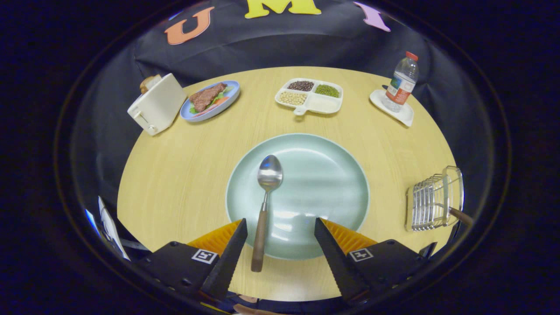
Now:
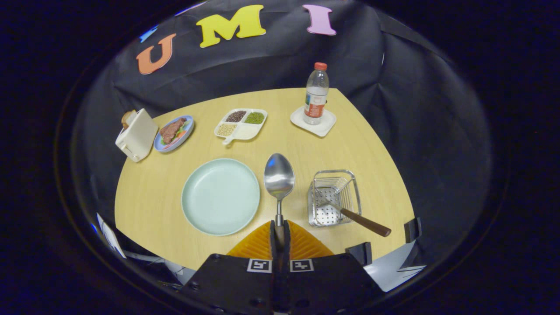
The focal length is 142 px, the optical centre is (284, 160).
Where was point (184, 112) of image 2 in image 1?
[224, 79]
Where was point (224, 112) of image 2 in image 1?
[283, 80]
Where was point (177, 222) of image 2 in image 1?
[211, 229]
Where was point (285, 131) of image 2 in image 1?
[368, 111]
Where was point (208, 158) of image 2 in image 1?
[270, 131]
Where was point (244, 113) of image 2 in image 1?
[311, 83]
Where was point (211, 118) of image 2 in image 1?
[262, 86]
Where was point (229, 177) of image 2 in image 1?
[312, 163]
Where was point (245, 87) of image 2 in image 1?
[298, 62]
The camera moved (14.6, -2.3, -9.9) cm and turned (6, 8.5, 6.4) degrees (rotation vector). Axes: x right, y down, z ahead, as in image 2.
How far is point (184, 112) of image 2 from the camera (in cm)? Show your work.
Match in image 1: (224, 79)
Lens distortion: too large to triangulate
Depth by eye ~ 58.5 cm
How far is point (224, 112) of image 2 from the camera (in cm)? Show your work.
Match in image 1: (283, 80)
Lens distortion: too large to triangulate
Depth by eye ~ 52.7 cm
